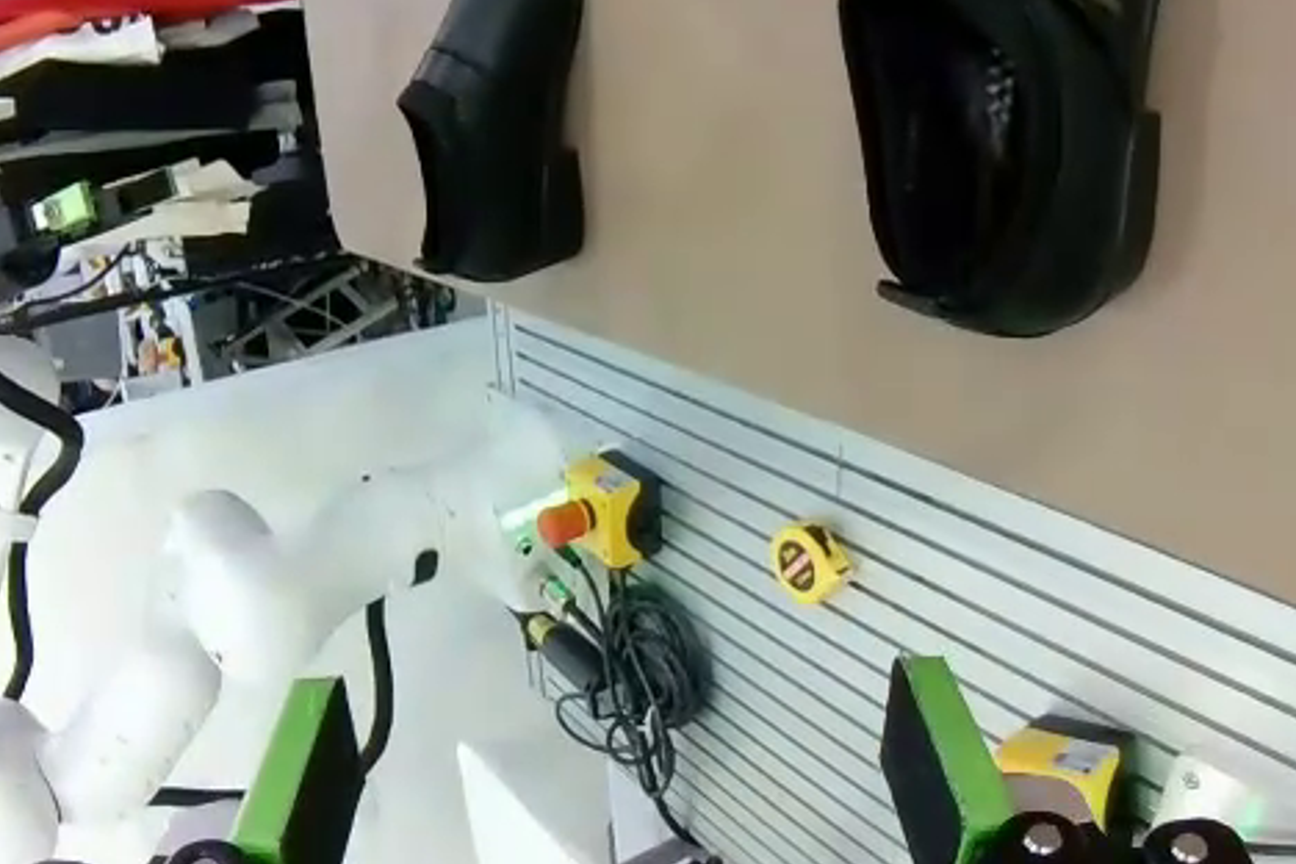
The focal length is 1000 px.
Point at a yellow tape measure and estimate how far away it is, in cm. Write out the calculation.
Pixel: (810, 563)
Edges: (785, 527), (830, 593)
Size in the image = √((830 - 785)² + (593 - 527)²) = 80 px
Real size ≈ 5.9 cm
Depth = focal length · real size / size in the image = 1000 · 5.9 / 80 = 73.8 cm
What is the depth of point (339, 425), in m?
2.032
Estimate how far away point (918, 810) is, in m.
0.118
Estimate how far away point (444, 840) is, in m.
1.709
